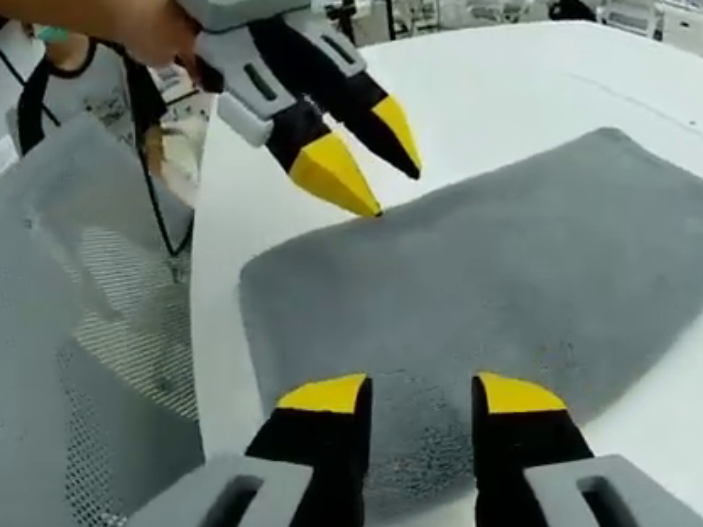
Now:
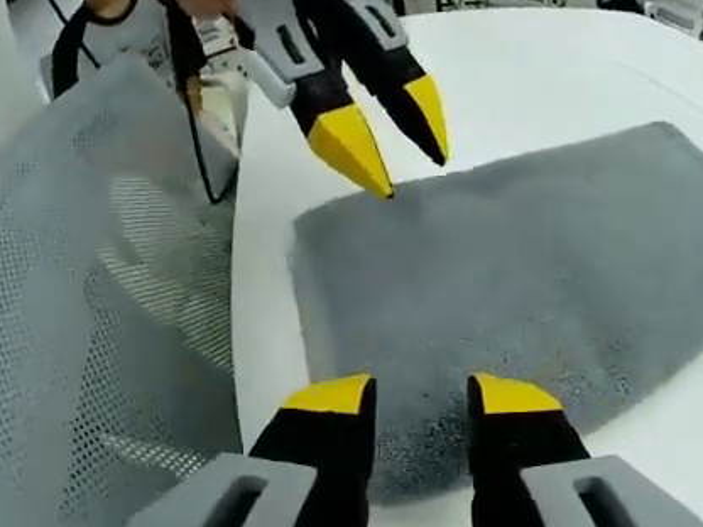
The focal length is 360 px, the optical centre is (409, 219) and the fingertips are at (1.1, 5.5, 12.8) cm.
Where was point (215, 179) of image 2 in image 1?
[173, 231]
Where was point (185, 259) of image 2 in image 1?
[147, 310]
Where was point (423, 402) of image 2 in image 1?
[411, 413]
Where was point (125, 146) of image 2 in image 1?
[91, 200]
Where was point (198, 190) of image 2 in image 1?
[158, 242]
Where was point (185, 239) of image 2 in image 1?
[146, 291]
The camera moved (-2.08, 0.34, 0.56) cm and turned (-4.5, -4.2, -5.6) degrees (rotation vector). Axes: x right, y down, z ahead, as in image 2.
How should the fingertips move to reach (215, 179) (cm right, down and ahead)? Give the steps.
In image 1: (173, 231)
Lens distortion: too large to triangulate
Depth by eye ≈ 28.4 cm
Right of the camera ≈ -17.2 cm
Down from the camera ≈ -3.5 cm
From the fingertips = (right, down, depth) − fingertips = (-17.2, -3.5, 28.4) − (1.1, 5.5, 12.8) = (-18.3, -9.0, 15.6) cm
Would closing now pinch that exact spot? no
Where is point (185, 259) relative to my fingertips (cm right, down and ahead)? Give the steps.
In image 1: (147, 310)
Lens distortion: too large to triangulate
Depth by eye ≈ 20.5 cm
Right of the camera ≈ -15.0 cm
Down from the camera ≈ 2.7 cm
From the fingertips = (right, down, depth) − fingertips = (-15.0, 2.7, 20.5) − (1.1, 5.5, 12.8) = (-16.1, -2.8, 7.7) cm
Would closing now pinch that exact spot? no
